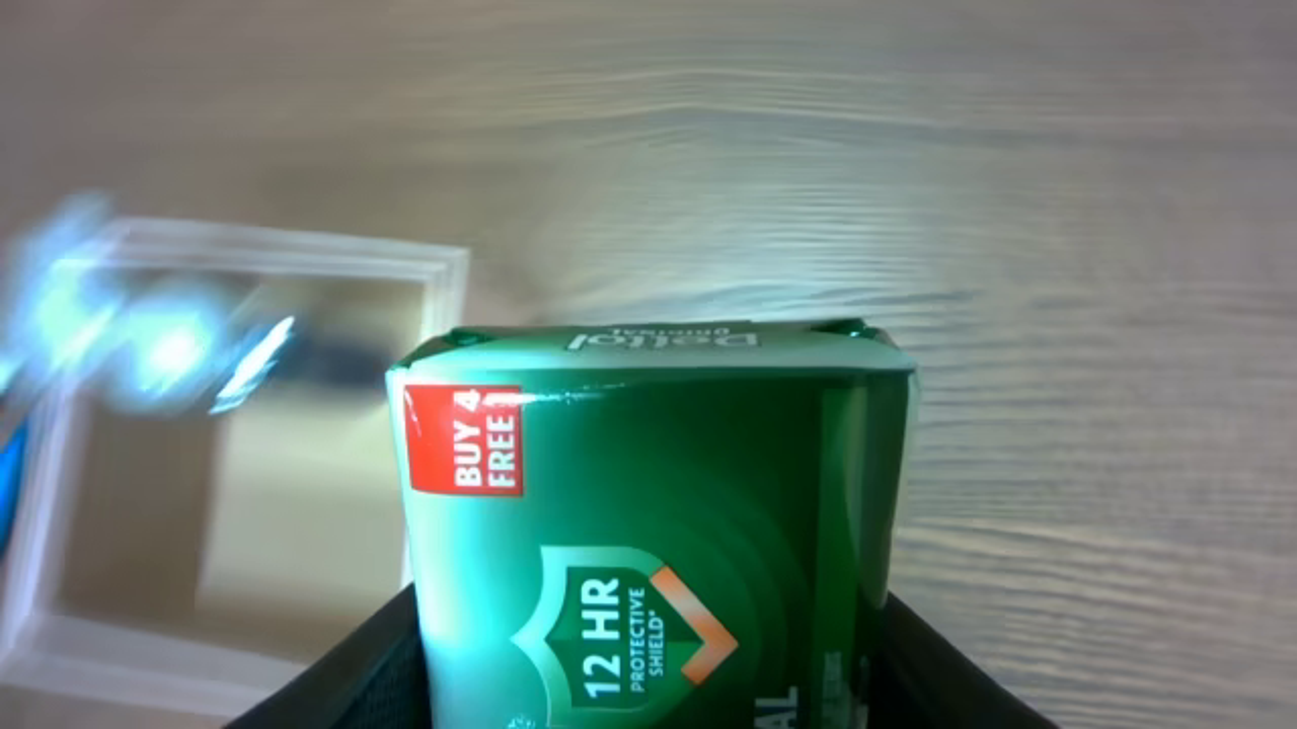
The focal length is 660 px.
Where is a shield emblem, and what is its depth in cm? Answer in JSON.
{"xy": [623, 638], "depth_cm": 6.7}
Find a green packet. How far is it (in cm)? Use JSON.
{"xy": [655, 464], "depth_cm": 6.4}
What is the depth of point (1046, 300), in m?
0.337
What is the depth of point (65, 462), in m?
0.410
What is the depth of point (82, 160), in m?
0.431
